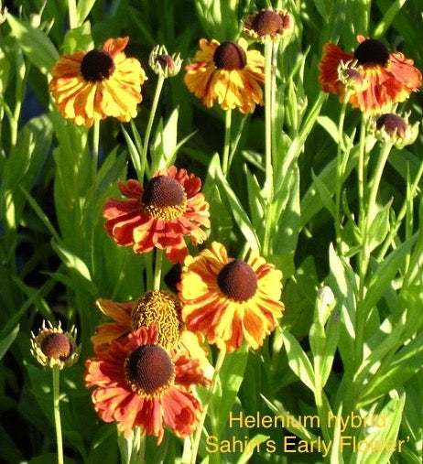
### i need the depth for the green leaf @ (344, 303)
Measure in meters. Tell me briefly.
The camera is separated from the green leaf @ (344, 303) by 0.871 m.

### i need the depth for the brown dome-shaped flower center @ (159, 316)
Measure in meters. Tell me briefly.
The camera is separated from the brown dome-shaped flower center @ (159, 316) by 0.759 m.

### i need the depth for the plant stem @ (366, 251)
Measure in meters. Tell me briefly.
The camera is separated from the plant stem @ (366, 251) by 0.858 m.

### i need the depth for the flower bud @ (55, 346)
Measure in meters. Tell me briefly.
The camera is separated from the flower bud @ (55, 346) by 0.764 m.

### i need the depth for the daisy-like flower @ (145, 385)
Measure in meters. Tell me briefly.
The camera is separated from the daisy-like flower @ (145, 385) by 0.725 m.

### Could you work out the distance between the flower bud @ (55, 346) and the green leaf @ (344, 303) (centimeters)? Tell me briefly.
The straight-line distance between the flower bud @ (55, 346) and the green leaf @ (344, 303) is 20.6 cm.

